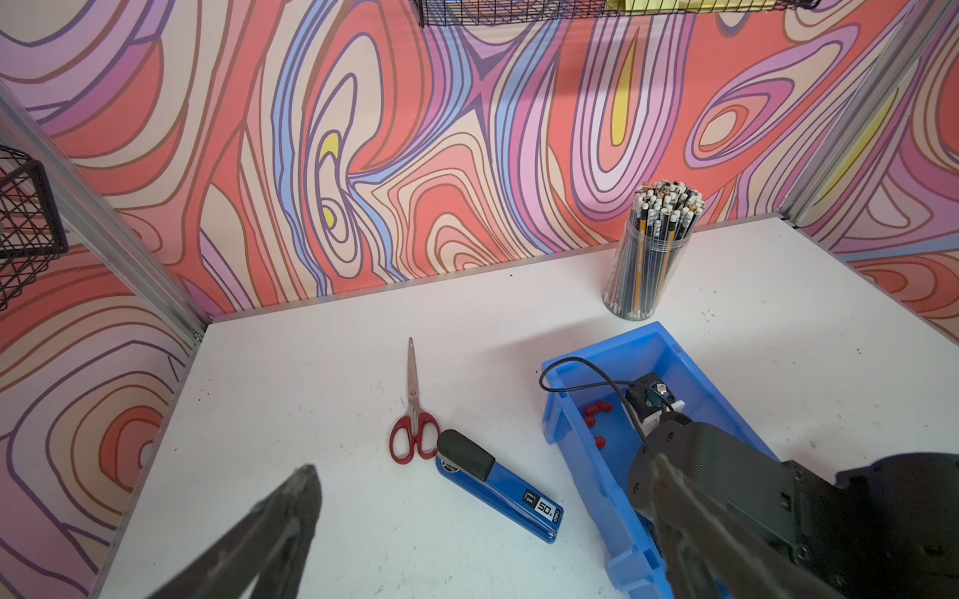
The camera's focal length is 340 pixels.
fingertips to the blue bin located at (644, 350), forward component along the approach axis only (cm)? Return JSON.
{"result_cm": 26.5}
What's the left-right separation from the fingertips to the blue stapler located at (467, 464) (cm)? Return JSON. Positive means right.
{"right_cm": -1.4}
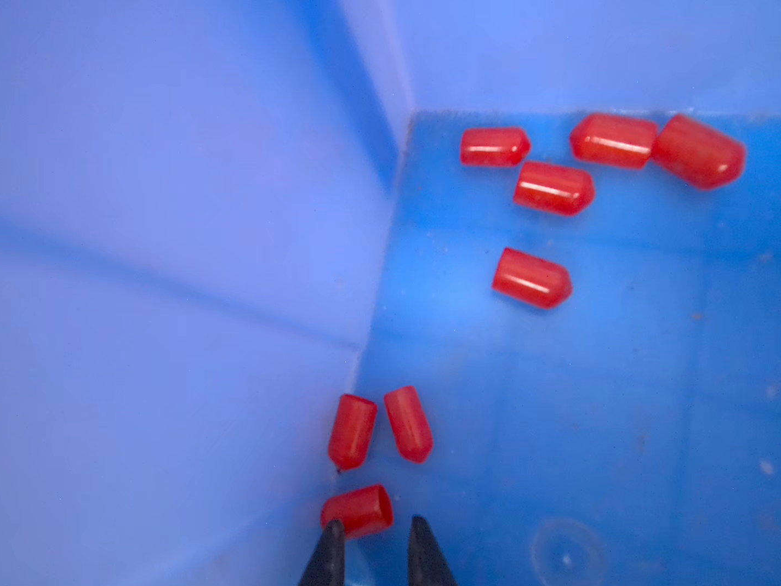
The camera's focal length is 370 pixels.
fingertips to the blue bin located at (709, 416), forward component along the approach axis only (cm)? Return JSON.
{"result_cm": 1.2}
What's the left-right separation from the fingertips to the blue bin (cm)? Return JSON. Use signs: + is right.
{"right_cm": 8.3}
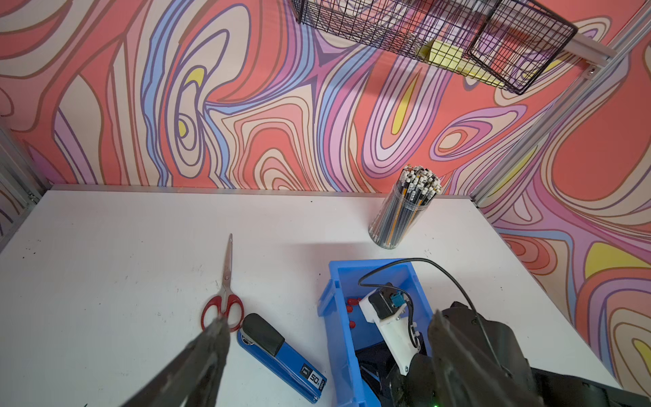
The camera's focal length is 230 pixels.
fingertips to the scissors blade, forward component along the approach axis only (cm)? Return JSON.
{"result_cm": 30.6}
What's the left-right separation from the fingertips to the blue stapler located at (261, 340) (cm)? Return JSON. Count right as positive.
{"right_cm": -9.1}
